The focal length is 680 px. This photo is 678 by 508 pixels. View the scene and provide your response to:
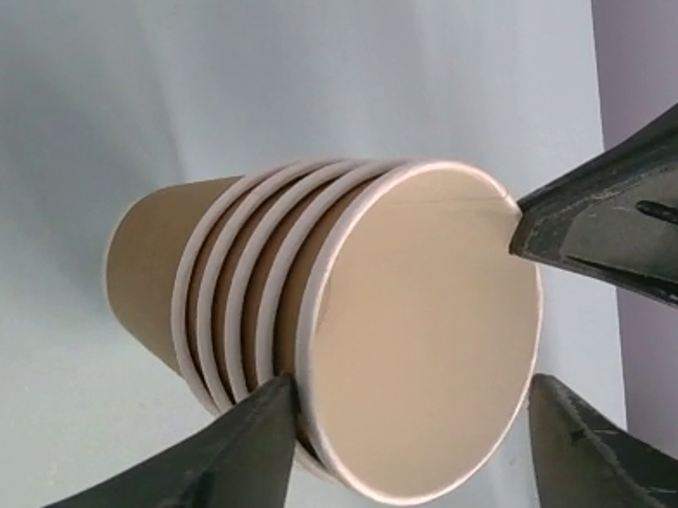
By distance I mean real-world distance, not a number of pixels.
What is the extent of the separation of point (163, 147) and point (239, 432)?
218mm

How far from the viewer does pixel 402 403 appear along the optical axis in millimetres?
196

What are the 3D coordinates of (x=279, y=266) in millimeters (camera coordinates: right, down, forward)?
(-13, 3, 151)

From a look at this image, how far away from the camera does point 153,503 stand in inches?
3.15

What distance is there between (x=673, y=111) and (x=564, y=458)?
0.13m

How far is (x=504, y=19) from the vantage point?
1.721ft

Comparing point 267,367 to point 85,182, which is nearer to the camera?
point 267,367

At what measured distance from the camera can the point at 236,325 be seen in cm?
16.1

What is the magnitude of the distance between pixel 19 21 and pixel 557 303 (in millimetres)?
481

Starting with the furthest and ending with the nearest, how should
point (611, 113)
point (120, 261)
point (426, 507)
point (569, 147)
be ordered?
point (611, 113) > point (569, 147) > point (426, 507) > point (120, 261)

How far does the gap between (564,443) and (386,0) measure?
36.2 centimetres

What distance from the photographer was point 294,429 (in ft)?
0.47

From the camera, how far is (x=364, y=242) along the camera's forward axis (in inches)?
7.83

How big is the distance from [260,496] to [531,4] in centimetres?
53.8

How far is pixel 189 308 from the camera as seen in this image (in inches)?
6.92

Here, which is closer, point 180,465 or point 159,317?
point 180,465

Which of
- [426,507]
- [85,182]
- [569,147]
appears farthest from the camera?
[569,147]

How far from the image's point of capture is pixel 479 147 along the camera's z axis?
497 millimetres

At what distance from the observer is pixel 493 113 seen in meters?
0.51

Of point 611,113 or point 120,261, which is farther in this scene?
point 611,113

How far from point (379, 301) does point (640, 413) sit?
0.74 m

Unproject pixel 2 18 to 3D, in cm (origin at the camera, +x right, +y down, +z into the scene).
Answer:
(-11.6, -8.2, 25.7)

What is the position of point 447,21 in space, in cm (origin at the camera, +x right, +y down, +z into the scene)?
(7.4, -15.7, 46.5)
